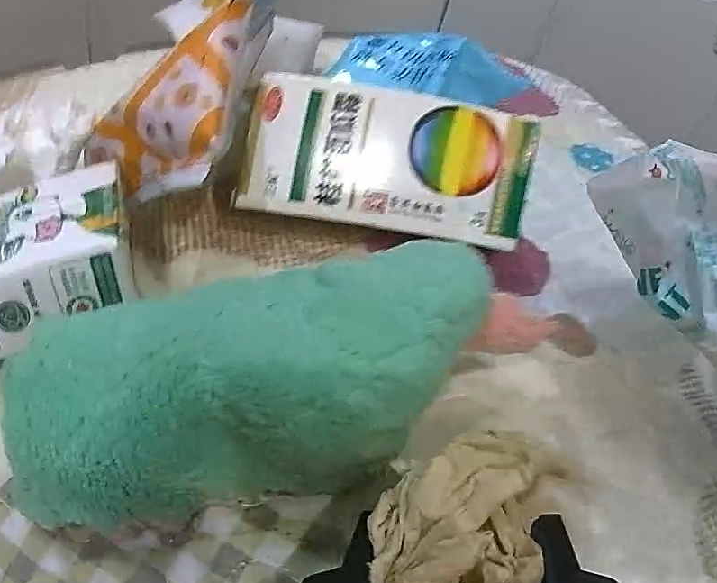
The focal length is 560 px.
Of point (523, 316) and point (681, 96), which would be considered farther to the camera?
point (681, 96)

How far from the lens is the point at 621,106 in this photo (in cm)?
86.2

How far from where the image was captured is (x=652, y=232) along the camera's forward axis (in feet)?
0.44

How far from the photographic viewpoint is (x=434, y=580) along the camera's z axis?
0.274ft

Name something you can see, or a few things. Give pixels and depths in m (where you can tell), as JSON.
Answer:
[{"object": "crumpled brown paper", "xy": [457, 543], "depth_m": 0.088}, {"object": "clear plastic wrapper", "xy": [702, 256]}, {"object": "worktop", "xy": [692, 495], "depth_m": 0.148}]

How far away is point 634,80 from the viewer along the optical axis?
2.690ft

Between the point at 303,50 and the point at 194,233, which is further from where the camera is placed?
the point at 303,50

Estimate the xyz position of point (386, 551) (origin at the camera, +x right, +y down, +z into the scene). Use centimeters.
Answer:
(0.4, 4.6, 9.1)

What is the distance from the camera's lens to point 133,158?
0.559 feet

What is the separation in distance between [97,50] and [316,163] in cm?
133.1

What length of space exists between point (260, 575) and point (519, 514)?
0.217ft

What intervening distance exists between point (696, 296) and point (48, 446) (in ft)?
0.56

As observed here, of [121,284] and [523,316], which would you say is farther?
[523,316]

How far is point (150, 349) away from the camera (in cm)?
11.7

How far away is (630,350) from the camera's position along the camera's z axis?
0.19 metres

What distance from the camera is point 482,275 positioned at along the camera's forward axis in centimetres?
14.1

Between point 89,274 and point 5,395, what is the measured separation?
0.142 ft

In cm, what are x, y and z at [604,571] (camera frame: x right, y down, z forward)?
(6.7, 7.7, 12.9)
